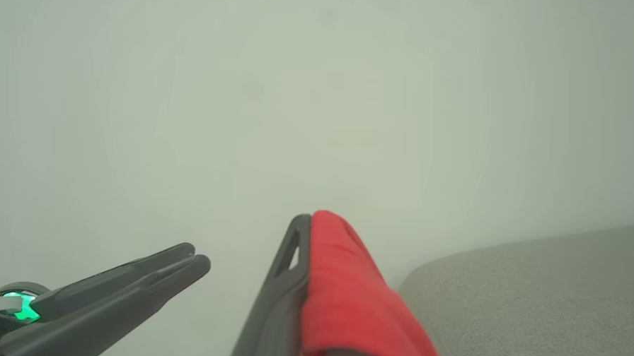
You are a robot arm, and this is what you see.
**distance from camera to pixel column 40, row 116?**
approximately 56.8 cm

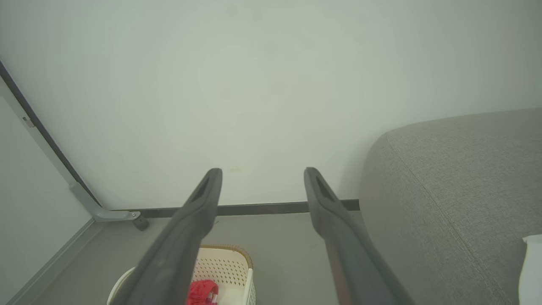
**distance from camera to pixel column 128, row 191?**
approximately 80.1 cm

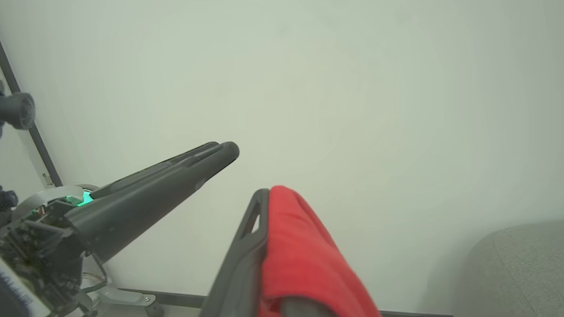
**distance from camera to pixel column 400, row 233?**
approximately 54.7 cm

